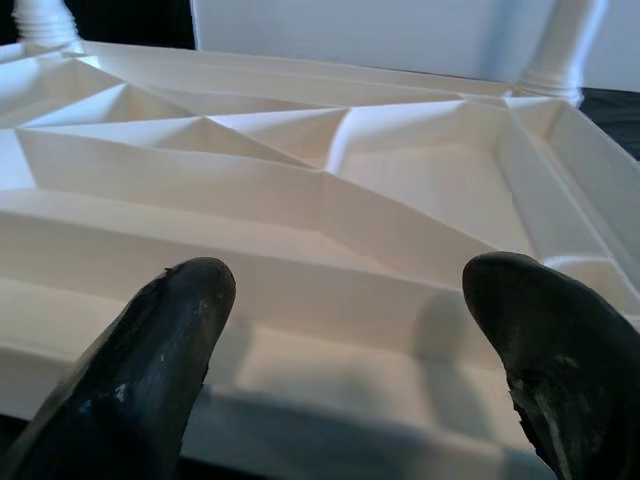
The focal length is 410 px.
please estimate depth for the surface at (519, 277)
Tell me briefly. Roughly 3.3 inches from the viewpoint.
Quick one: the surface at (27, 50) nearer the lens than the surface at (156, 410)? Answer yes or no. No
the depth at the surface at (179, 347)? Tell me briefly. Depth: 2.8 inches.
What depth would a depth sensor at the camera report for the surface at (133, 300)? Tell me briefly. Estimated at 3.1 inches.
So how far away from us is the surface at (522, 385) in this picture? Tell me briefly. The depth is 3.0 inches.
